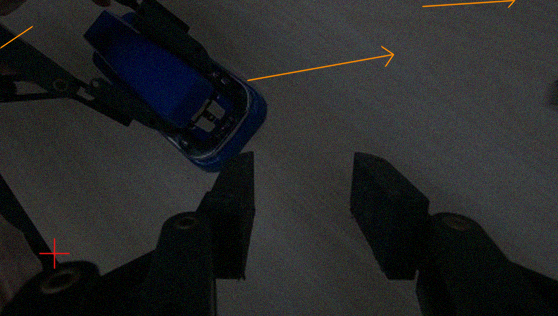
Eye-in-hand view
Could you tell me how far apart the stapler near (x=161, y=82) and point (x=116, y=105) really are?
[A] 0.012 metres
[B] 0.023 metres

[B]

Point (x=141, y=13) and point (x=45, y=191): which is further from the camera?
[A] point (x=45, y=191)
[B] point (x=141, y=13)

[A]

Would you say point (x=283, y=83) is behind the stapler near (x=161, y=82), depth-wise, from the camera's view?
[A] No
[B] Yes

[B]

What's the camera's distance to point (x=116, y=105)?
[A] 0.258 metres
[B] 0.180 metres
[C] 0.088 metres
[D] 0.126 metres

[D]

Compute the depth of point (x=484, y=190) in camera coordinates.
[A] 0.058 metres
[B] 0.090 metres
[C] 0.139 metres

[C]

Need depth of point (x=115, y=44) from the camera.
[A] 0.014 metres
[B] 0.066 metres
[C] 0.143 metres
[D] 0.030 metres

[C]

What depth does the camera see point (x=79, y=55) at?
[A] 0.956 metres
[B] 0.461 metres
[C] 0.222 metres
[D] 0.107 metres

[C]

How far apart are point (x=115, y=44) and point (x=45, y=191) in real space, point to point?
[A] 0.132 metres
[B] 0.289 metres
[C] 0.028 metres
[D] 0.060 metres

[A]

